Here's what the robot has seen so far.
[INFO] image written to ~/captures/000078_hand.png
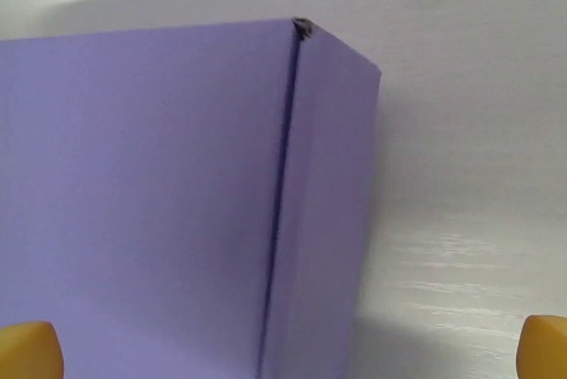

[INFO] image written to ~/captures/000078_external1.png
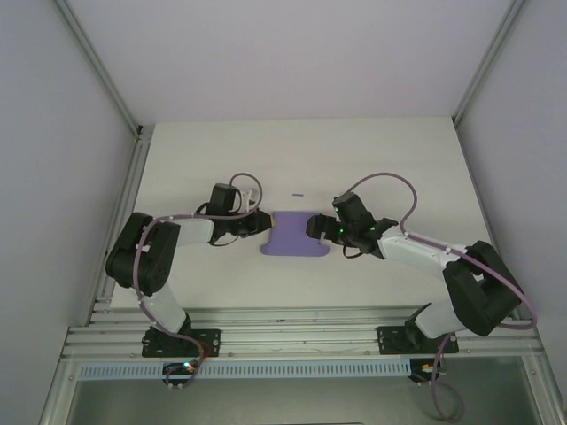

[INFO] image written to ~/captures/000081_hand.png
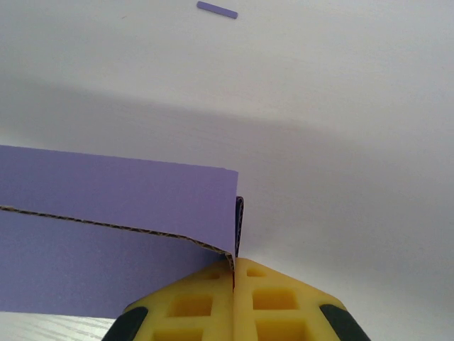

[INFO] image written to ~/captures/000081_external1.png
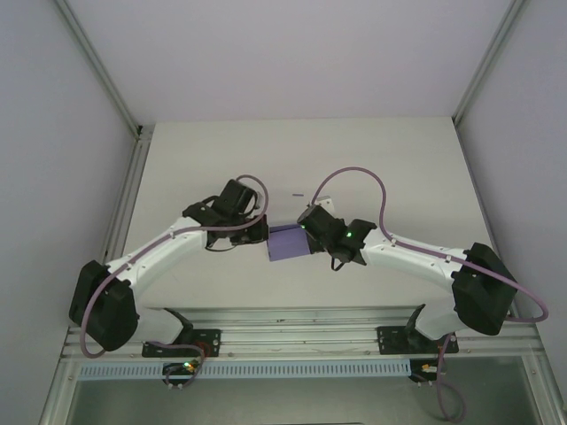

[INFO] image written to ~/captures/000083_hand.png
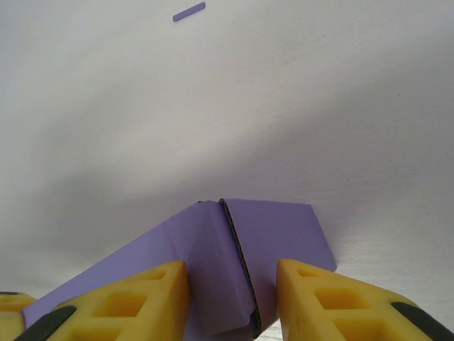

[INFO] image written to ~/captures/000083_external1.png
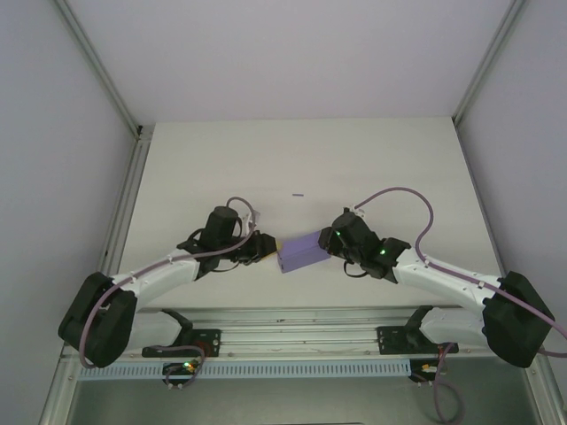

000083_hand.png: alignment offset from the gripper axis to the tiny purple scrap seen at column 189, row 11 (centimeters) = left by 4 / up by 9
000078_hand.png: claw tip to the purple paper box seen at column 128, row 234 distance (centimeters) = 5
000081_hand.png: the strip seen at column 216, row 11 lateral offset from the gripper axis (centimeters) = left by 1
